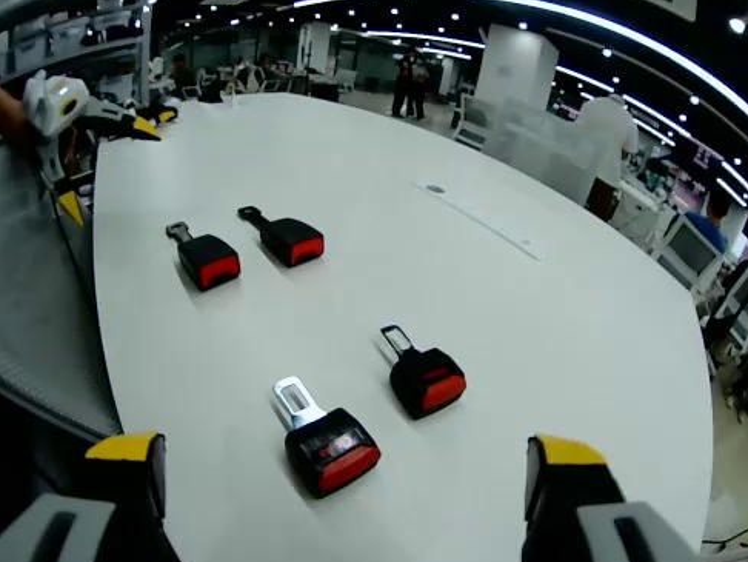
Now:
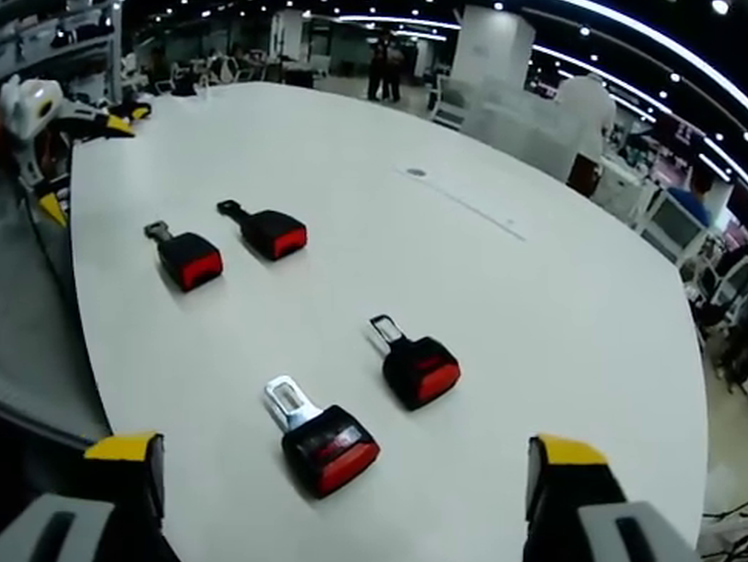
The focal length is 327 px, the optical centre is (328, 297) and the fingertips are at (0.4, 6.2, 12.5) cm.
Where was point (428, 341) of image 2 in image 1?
[436, 352]
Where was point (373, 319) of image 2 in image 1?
[383, 329]
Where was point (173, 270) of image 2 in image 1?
[191, 270]
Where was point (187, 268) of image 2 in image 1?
[205, 269]
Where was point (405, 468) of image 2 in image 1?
[407, 475]
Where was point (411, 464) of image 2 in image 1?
[413, 471]
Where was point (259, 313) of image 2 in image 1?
[272, 318]
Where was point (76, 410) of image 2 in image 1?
[87, 401]
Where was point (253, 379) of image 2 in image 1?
[261, 379]
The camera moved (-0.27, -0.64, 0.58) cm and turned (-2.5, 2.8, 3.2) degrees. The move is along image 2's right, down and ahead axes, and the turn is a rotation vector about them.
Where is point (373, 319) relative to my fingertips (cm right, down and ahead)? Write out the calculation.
Match in image 1: (383, 329)
Lens distortion: small
Without the rotation = (383, 329) rotated by (2.5, -2.8, -3.2) degrees = (368, 312)
Parallax in y = 312 − 319 = -7 px, too small to triangulate
Depth ≈ 28.1 cm
Right of the camera = (x − centre x) × depth / focal length = (373 − 328) × 28.1 / 327 = 3.9 cm
Down from the camera = (y − centre y) × depth / focal length = (319 − 297) × 28.1 / 327 = 1.9 cm
Offset = (right, down, depth) − fingertips = (3.9, 1.9, 28.1) − (0.4, 6.2, 12.5) = (3.5, -4.3, 15.6) cm
Between the fingers? no
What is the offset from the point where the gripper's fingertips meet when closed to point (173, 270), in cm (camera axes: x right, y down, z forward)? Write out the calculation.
Match in image 1: (191, 270)
Lens distortion: small
Without the rotation = (191, 270) rotated by (2.5, -2.8, -3.2) degrees = (169, 263)
Parallax in y = 263 − 270 = -7 px, too small to triangulate
Depth ≈ 28.7 cm
Right of the camera ≈ -14.9 cm
Down from the camera ≈ -2.6 cm
Offset = (right, down, depth) − fingertips = (-14.9, -2.6, 28.7) − (0.4, 6.2, 12.5) = (-15.3, -8.8, 16.2) cm
Between the fingers? no
